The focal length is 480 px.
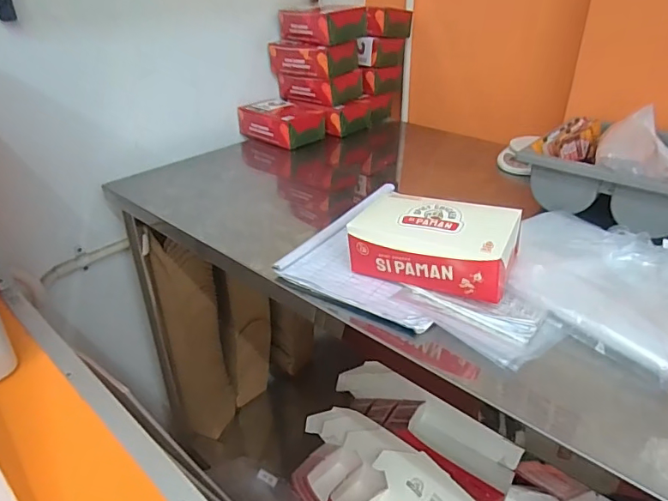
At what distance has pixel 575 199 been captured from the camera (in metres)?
0.728

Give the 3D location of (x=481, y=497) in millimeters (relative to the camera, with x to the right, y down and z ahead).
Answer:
(301, 503, 984)

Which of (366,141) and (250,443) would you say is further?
(250,443)

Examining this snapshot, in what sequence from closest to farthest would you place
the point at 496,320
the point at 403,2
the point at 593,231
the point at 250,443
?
1. the point at 496,320
2. the point at 593,231
3. the point at 403,2
4. the point at 250,443

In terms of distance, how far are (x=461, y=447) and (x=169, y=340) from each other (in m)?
0.700

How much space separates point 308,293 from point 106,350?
0.715 meters

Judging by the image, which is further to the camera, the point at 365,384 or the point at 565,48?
the point at 365,384

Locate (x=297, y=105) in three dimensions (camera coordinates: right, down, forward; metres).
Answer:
(-0.086, -0.335, 1.116)

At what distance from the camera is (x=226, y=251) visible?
676 millimetres

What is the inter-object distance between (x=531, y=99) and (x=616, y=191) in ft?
1.732

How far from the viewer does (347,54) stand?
3.488 ft

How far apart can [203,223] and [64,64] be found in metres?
0.392

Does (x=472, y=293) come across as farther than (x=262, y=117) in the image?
No

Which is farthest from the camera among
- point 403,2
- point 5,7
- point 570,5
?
point 403,2

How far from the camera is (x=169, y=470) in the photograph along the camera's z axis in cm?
36.3

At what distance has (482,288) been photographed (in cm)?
51.4

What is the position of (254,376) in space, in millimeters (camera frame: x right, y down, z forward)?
(-219, 344, 1320)

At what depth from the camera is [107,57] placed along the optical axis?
90.0 cm

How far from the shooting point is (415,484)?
100.6 centimetres

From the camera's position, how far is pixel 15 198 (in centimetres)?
81.9

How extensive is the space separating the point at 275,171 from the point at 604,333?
74.4 centimetres

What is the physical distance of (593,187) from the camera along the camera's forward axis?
70.8cm

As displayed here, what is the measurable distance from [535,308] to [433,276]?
0.123 m
